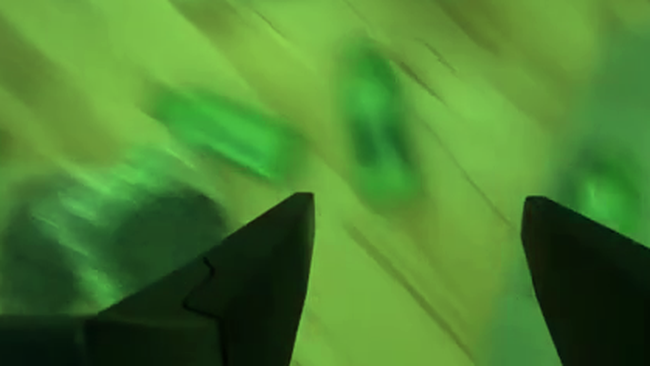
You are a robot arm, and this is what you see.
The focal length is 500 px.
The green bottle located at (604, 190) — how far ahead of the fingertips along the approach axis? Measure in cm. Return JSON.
{"value_cm": 15}
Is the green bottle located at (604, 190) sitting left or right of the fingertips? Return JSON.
{"value": "right"}
